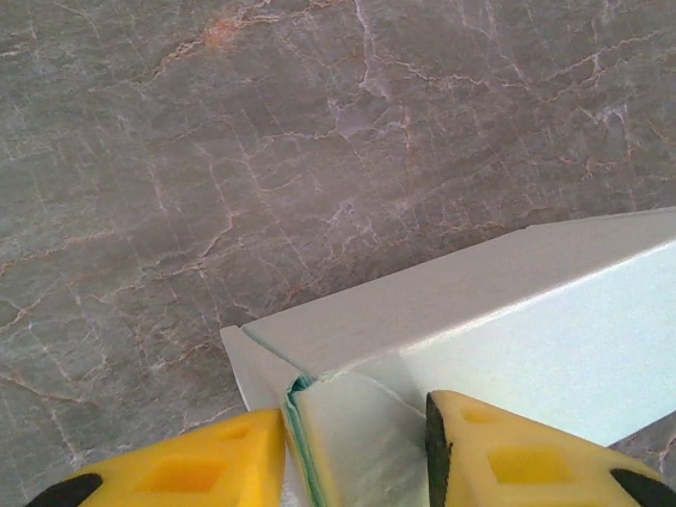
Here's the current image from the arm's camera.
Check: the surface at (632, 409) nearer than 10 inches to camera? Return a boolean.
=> true
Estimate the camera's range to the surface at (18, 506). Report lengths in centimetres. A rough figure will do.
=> 16 centimetres
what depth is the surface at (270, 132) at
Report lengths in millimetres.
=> 188 millimetres
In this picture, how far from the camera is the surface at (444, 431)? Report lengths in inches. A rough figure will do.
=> 3 inches
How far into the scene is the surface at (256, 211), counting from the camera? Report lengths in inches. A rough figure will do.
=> 7 inches
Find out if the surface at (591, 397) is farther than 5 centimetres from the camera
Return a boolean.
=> true
